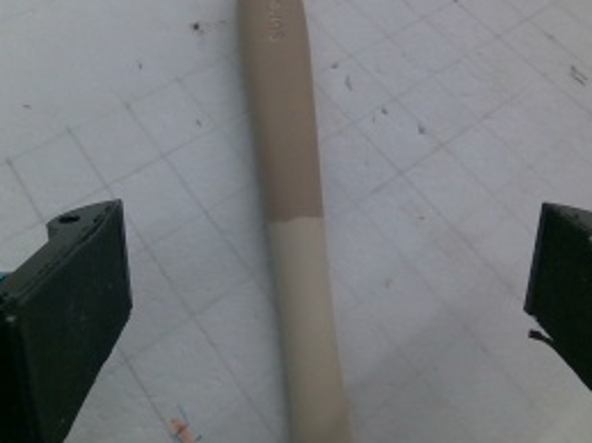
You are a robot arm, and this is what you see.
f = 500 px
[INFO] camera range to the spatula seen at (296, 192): 14.5 centimeters
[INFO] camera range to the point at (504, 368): 13.7 centimeters
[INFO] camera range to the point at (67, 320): 7.3 centimeters
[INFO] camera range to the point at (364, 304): 13.9 centimeters
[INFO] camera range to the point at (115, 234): 9.3 centimeters
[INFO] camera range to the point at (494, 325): 14.2 centimeters
